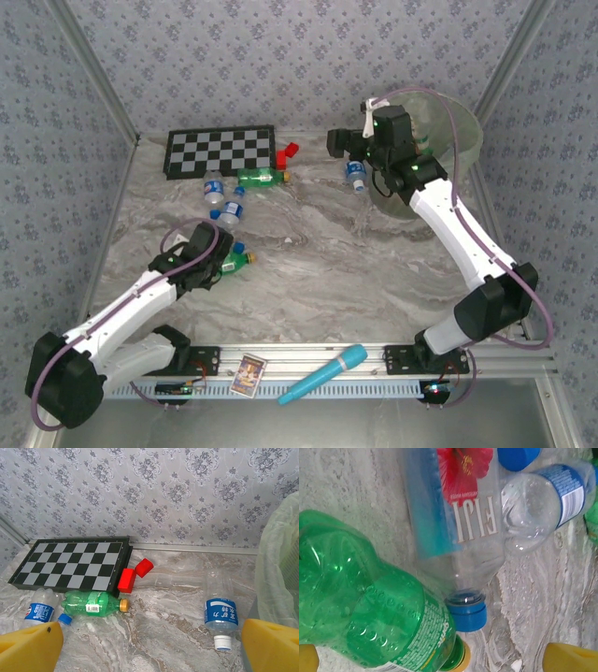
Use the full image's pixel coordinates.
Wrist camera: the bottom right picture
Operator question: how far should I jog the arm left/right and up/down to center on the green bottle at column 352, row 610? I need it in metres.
In the wrist camera view, aligning the jaws with the green bottle at column 352, row 610 takes a move of 0.033 metres to the left and 0.012 metres up.
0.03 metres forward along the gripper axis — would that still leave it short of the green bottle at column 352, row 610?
no
